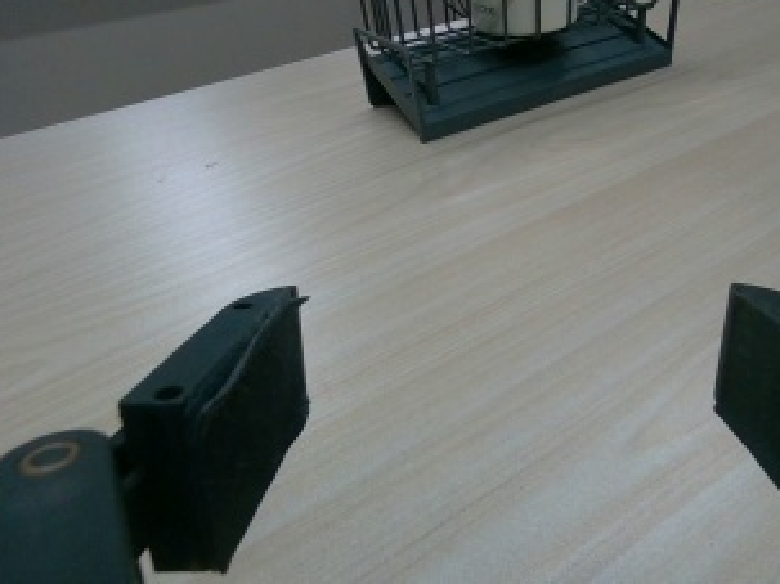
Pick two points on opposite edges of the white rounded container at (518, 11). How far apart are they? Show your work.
True size ≈ 7.9 cm
Edges: (472, 1), (575, 1)
Size in the image = 575 - 472 = 103 px
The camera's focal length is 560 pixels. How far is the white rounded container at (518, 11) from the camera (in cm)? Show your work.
Depth = focal length · true size / size in the image = 560 · 7.9 / 103 = 43.0 cm
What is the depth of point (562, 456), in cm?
17.8
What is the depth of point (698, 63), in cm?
47.4
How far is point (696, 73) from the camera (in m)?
0.452
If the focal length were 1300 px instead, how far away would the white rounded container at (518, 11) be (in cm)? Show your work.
Depth = focal length · true size / size in the image = 1300 · 7.9 / 103 = 99.7 cm
